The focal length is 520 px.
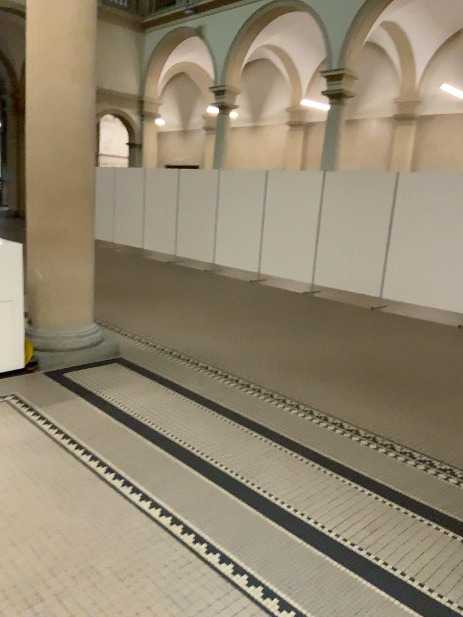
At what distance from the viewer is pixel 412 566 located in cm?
214

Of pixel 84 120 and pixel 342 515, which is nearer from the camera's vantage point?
pixel 342 515

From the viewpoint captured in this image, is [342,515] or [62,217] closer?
[342,515]

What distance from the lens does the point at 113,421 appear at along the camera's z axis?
129 inches

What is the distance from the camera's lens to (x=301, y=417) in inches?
141

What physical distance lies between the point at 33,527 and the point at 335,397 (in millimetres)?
2414

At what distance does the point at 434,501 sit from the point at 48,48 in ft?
12.9

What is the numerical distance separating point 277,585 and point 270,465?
926 millimetres

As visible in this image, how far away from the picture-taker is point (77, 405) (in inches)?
137

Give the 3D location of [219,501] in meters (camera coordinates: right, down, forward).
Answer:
(-0.06, 0.94, 2.50)

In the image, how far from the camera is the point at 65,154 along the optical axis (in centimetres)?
398

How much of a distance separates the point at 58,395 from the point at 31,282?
105cm

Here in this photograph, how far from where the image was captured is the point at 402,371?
15.2 feet

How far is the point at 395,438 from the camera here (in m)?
3.31

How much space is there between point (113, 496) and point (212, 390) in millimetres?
1557

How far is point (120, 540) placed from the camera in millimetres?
2180

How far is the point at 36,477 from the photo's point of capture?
261 cm

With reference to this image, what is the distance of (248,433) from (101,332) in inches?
79.8

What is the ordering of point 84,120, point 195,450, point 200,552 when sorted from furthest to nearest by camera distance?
point 84,120 > point 195,450 > point 200,552

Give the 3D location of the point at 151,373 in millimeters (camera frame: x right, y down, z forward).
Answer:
(-654, 544, 4191)

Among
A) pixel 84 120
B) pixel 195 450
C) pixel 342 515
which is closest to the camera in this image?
pixel 342 515

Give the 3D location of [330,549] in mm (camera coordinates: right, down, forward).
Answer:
(419, 1040, 2209)
